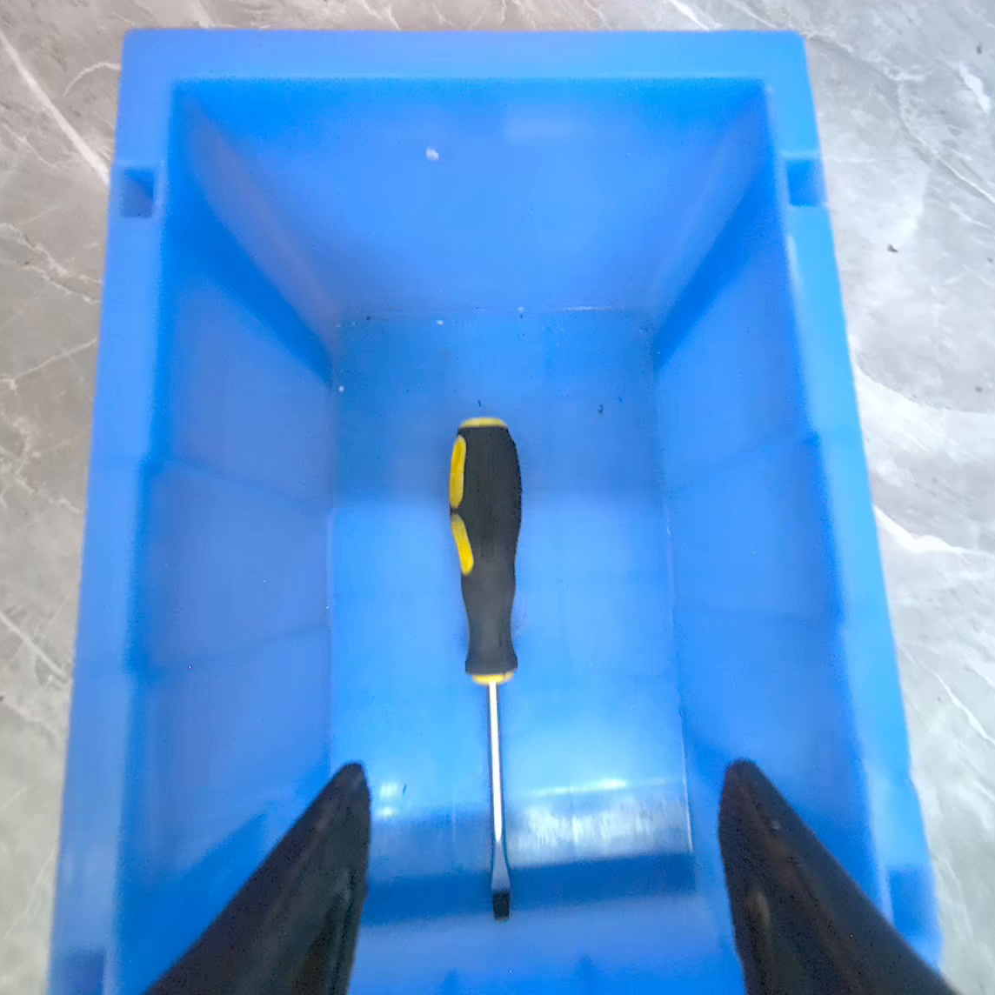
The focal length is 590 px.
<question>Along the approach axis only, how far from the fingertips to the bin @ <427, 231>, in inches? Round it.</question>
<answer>5 in</answer>
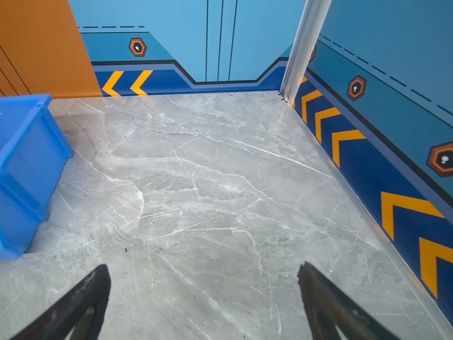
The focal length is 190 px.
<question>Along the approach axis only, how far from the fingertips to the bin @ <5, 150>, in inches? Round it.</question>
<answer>7 in</answer>
